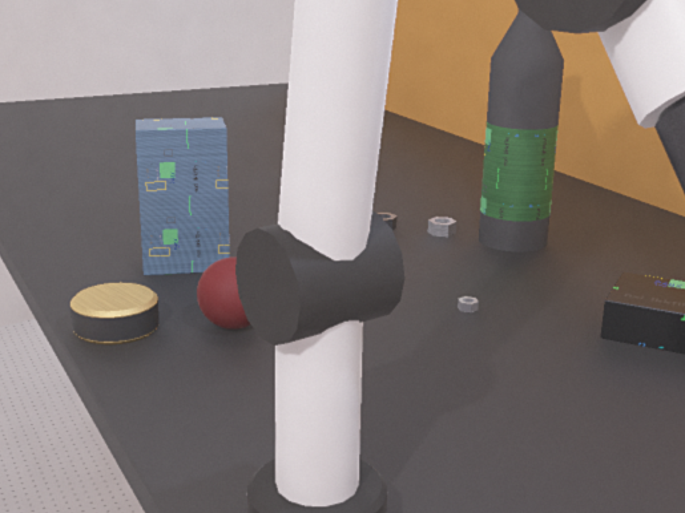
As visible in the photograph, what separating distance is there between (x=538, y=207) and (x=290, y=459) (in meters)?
0.677

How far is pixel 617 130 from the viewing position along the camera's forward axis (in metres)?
1.487

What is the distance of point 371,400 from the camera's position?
2.793 feet

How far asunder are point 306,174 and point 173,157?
1.848 ft

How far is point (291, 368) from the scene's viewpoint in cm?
61.0

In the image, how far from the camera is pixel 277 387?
63.0 centimetres

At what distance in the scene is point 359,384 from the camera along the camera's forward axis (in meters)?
0.633

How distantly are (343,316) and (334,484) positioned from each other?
12.0cm

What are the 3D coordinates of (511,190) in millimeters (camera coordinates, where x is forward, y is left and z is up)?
(1210, -207, 81)

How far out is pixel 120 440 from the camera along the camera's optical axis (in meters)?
0.782

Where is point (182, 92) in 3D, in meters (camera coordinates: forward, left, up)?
(2.258, 0.366, 0.376)

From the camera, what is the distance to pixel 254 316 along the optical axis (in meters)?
0.609

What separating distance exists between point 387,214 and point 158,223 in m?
0.338

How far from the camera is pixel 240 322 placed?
3.166 ft

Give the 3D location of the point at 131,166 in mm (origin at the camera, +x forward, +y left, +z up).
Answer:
(1605, 345, 146)

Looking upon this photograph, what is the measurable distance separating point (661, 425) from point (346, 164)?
42.0 centimetres

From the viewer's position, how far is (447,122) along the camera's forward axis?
1.895 metres

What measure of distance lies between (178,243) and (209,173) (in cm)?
9.0
